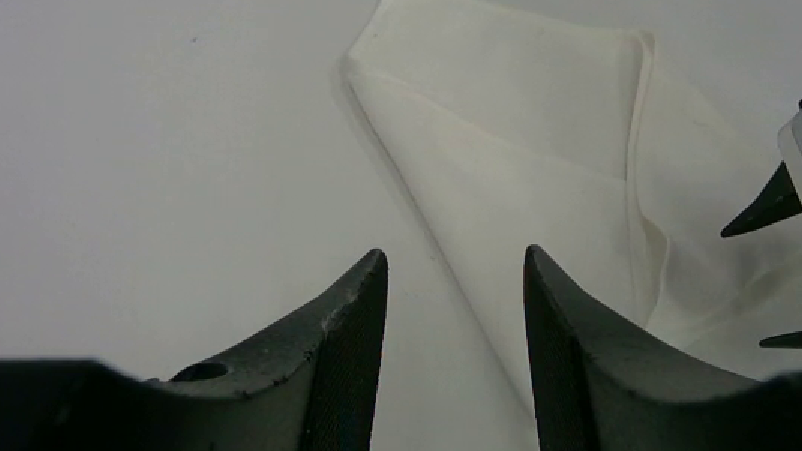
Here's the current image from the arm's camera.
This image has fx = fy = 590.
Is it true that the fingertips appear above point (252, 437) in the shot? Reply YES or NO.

YES

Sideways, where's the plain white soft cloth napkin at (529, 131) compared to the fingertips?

right 2.0 inches

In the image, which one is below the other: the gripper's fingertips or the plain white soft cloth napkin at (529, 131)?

the gripper's fingertips

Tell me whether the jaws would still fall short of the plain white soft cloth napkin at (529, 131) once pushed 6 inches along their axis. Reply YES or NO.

YES

